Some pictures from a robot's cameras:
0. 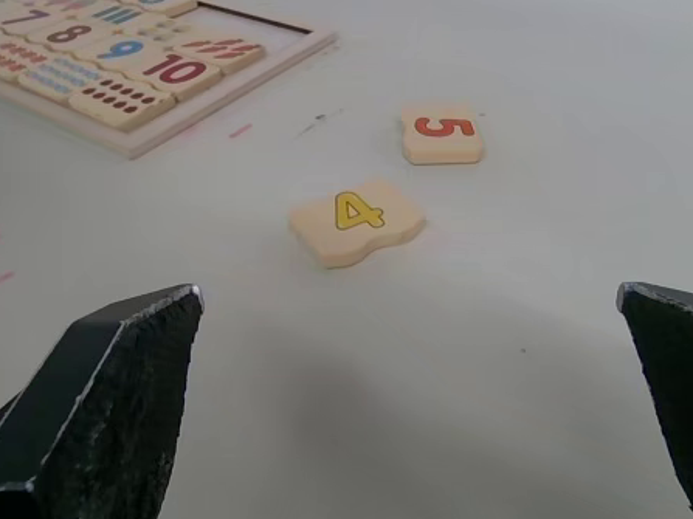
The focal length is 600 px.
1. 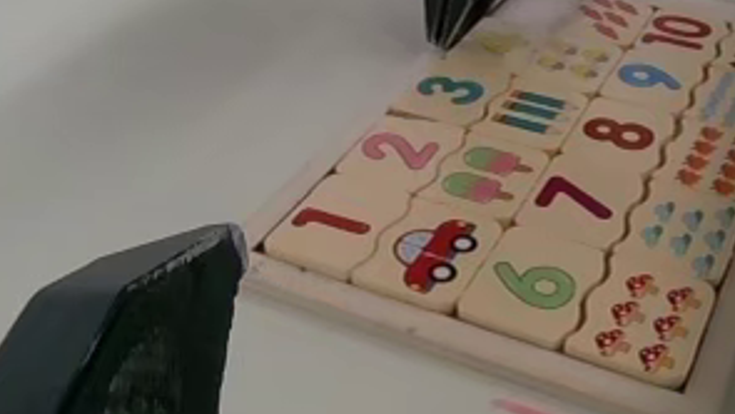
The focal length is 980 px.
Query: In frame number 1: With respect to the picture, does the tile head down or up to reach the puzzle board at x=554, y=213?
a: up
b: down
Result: a
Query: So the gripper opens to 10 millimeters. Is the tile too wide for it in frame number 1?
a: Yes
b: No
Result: a
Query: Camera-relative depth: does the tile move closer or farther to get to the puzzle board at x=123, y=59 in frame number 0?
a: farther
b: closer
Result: a
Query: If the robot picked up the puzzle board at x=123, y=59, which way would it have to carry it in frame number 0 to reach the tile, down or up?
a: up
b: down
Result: b
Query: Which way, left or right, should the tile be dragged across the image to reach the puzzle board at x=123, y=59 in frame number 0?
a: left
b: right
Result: a
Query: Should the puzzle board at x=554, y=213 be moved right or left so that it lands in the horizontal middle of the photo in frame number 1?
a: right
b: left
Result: b
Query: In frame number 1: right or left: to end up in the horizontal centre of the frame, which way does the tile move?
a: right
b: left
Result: b
